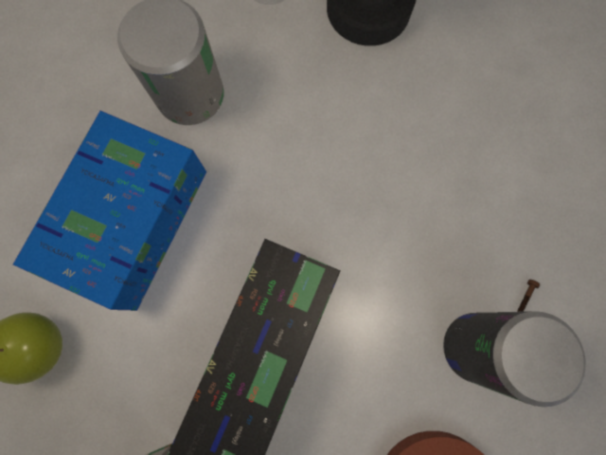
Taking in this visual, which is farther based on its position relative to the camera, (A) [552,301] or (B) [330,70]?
(B) [330,70]

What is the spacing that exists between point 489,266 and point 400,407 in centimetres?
16.4

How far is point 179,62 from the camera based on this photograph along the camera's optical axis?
14.62 inches

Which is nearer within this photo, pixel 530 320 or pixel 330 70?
pixel 530 320

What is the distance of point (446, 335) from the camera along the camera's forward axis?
42.8 centimetres

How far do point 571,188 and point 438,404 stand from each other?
26.2 cm

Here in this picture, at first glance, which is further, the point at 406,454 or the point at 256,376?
the point at 406,454

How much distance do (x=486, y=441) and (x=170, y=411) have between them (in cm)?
29.8

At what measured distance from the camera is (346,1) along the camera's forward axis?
1.539 feet

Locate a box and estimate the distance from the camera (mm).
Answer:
[114, 214], 391 mm

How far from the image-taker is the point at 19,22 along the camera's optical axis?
49.9cm

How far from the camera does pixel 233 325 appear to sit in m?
0.37

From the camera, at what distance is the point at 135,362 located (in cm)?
43.0

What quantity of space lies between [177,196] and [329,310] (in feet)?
0.60

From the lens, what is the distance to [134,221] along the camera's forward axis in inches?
15.37

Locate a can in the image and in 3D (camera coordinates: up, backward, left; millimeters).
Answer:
[172, 59], at (140, -372, 108)

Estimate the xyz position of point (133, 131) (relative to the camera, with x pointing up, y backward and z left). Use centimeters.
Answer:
(8.7, -40.7, 15.5)

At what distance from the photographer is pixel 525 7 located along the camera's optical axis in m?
0.51

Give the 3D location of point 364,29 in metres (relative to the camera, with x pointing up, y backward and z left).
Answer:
(0.206, -0.468, -0.064)
